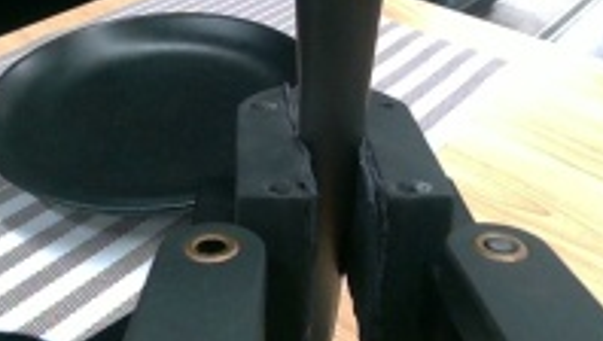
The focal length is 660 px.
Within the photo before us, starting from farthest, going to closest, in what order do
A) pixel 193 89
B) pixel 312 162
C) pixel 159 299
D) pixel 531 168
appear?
pixel 193 89
pixel 531 168
pixel 312 162
pixel 159 299

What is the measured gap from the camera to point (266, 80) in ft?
1.435

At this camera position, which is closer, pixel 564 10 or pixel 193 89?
pixel 193 89

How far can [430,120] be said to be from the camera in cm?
42.3

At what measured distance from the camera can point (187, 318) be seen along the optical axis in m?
0.062

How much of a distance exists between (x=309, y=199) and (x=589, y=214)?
0.319 m

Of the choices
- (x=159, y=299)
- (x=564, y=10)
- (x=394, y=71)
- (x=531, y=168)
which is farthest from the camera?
(x=564, y=10)

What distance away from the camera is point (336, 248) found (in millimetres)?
95

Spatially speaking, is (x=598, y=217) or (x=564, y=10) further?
(x=564, y=10)

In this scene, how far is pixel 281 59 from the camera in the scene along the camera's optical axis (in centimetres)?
44.0

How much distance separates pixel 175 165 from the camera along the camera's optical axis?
0.368 metres

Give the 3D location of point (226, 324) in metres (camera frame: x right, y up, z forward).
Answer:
(-0.007, -0.014, 0.061)

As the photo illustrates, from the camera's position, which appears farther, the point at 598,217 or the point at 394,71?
the point at 394,71

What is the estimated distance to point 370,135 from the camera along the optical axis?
0.091 m

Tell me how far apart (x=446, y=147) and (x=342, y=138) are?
32.4 centimetres

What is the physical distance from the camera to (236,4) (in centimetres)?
55.0

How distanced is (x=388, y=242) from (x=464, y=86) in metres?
0.393

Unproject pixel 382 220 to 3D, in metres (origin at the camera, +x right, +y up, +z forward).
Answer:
(0.009, -0.006, 0.079)

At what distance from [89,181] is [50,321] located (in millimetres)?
87

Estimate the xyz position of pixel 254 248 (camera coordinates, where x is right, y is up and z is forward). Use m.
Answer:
(-0.005, -0.008, 0.072)

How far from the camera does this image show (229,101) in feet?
1.376
